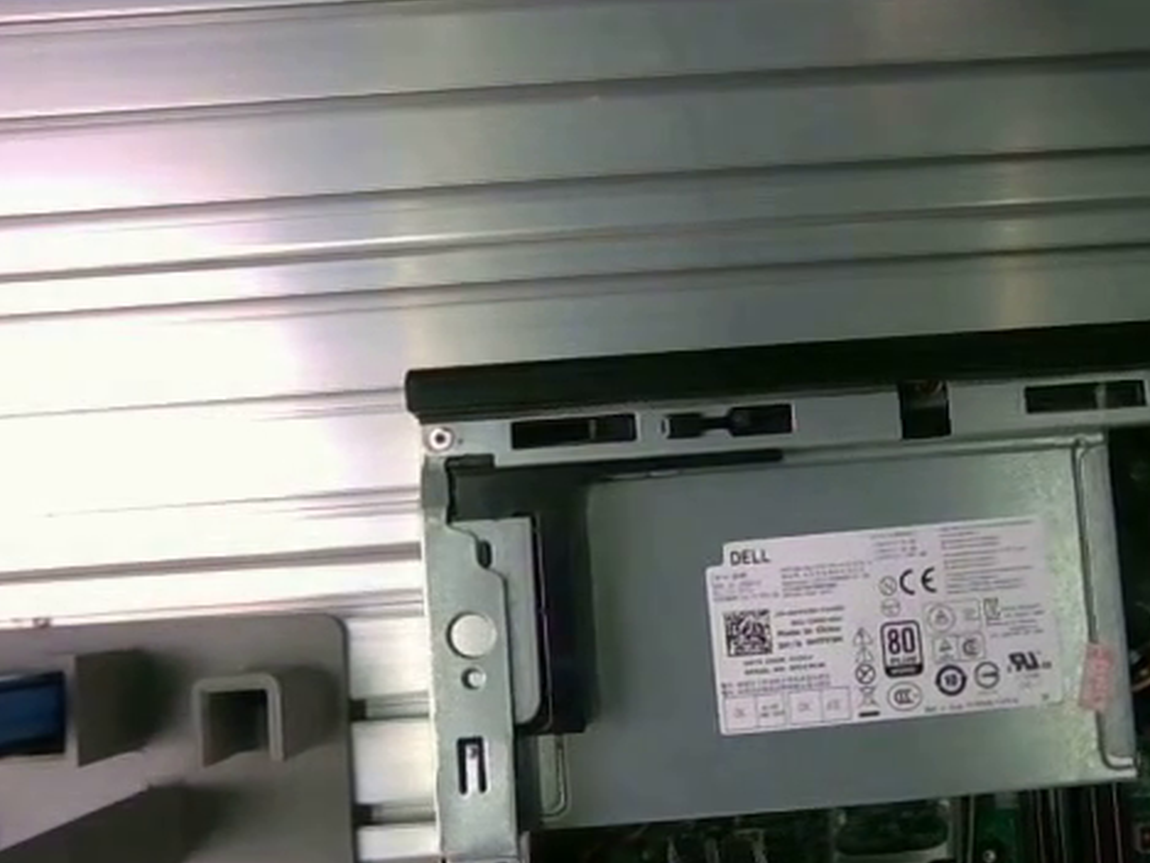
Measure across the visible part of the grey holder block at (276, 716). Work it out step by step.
Real size ≈ 4.7 cm
Endpoints: (195, 721), (328, 713)
Apparent size = √((328 - 195)² + (721 - 713)²) = 133 px
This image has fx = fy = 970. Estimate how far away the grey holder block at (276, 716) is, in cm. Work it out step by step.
Distance = focal length · real size / apparent size = 970 · 4.7 / 133 = 34.3 cm
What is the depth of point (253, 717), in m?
0.352
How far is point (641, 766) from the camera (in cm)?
21.5
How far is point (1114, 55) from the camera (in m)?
0.392
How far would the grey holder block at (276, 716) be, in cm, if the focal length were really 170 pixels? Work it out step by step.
Distance = focal length · real size / apparent size = 170 · 4.7 / 133 = 6.0 cm
